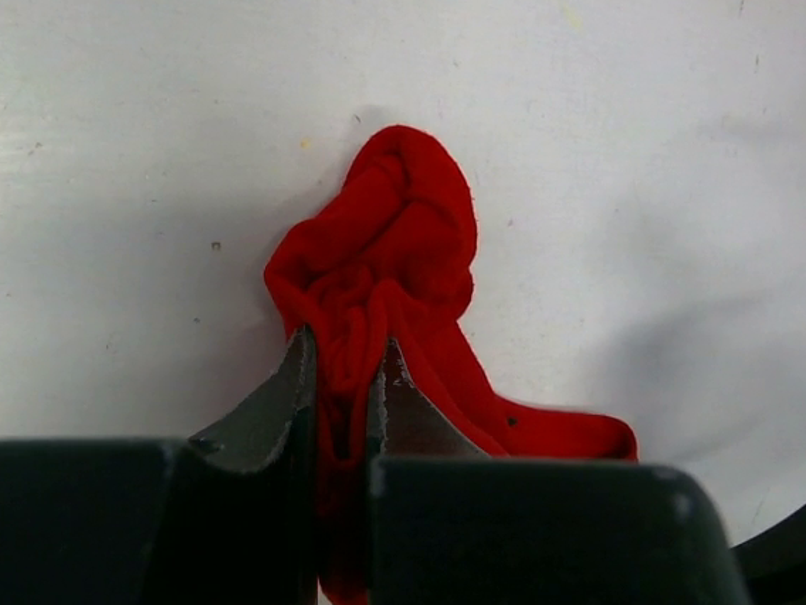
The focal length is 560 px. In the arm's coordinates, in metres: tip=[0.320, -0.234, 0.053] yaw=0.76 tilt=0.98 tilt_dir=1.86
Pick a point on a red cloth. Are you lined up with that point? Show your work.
Red cloth: at (371, 270)
Spot straight below the gripper: (290, 328)
Offset right in the image ≈ 0.016 m
Offset up in the image ≈ 0.019 m
Image right, in the arm's axes = (cos(yaw), sin(yaw)) = (cos(0.76), sin(0.76)) = (0.725, 0.689)
Image up, in the arm's axes = (-sin(yaw), cos(yaw)) = (-0.689, 0.725)
Move = offset right × image right + offset up × image up = 0.016 × (0.725, 0.689) + 0.019 × (-0.689, 0.725) = (-0.001, 0.025) m
Goal = tip + move = (0.320, -0.234) + (-0.001, 0.025) = (0.319, -0.209) m
Length of the move = √((-0.001)² + 0.025²) = 0.025 m
Lined up (within 0.02 m)? 0.025 ≥ 0.02, so no
